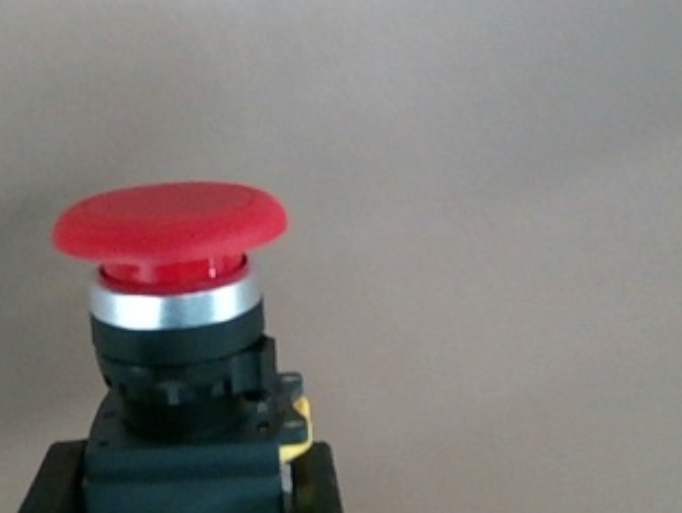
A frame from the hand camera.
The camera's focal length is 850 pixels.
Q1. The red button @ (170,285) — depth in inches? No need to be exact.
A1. The red button @ (170,285) has a depth from the camera of 5 inches.

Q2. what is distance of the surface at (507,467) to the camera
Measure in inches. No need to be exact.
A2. The surface at (507,467) lies at roughly 15 inches from the camera.

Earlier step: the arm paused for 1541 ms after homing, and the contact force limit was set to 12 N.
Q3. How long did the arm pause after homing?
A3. The arm paused for 1541 ms after homing.

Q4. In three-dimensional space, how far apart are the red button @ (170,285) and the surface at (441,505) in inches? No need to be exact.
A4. The red button @ (170,285) and the surface at (441,505) are 11 inches apart.

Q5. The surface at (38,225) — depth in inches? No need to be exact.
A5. The surface at (38,225) sits 12 inches from the camera.

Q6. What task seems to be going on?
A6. The robot seems to be lining up to press a push button.

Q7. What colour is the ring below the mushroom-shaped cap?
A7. The ring is silver.

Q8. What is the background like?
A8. A plain, blurry greyish-beige surface.

